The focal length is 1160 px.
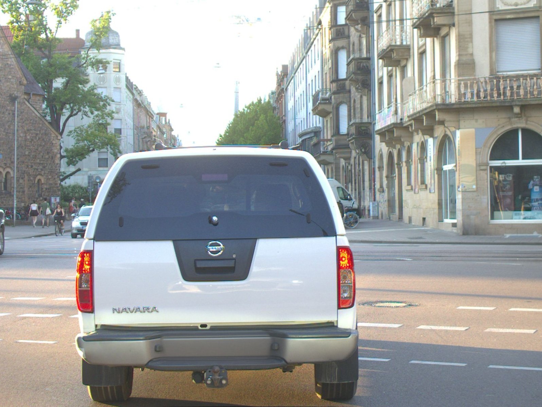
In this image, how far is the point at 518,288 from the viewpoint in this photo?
54.1ft

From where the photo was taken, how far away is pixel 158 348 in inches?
271

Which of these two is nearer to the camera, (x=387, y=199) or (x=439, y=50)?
(x=439, y=50)

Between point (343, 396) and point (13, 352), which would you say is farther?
point (13, 352)

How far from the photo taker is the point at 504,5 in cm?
4128

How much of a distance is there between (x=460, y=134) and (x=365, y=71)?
2237 centimetres

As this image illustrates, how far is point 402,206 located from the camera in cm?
6026

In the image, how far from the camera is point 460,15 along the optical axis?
140ft

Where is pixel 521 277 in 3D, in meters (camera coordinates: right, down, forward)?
(3.97, 1.16, 18.43)

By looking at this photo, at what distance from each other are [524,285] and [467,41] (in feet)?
86.0

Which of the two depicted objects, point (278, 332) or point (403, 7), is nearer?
point (278, 332)

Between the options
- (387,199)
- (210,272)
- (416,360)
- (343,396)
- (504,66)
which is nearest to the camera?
(210,272)

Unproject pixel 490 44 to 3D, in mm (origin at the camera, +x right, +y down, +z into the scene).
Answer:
(7819, -5634, 41506)

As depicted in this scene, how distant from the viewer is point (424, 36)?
169 feet

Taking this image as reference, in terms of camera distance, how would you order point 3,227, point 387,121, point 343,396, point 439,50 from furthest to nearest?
point 387,121, point 439,50, point 3,227, point 343,396

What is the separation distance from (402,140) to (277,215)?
4919 centimetres

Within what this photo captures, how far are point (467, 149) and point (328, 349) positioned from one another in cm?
3630

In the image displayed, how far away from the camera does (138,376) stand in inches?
329

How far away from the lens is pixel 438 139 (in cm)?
4789

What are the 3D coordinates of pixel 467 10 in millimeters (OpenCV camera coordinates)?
(7059, -6878, 41848)

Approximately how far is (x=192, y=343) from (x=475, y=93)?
117 ft

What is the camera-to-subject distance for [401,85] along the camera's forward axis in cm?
5970

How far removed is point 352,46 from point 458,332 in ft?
215
